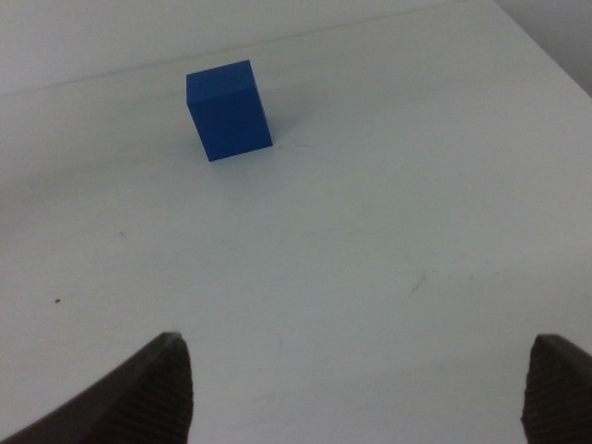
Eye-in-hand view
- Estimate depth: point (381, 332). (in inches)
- I'd say 10.8 in.
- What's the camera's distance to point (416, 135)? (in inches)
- Point (416, 135) sits about 16.1 in away.
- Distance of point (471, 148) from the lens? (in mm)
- 382 mm.
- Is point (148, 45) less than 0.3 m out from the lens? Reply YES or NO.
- NO
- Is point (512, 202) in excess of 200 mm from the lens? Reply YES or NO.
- YES
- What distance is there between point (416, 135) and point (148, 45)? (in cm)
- Looks like 33.8 cm.
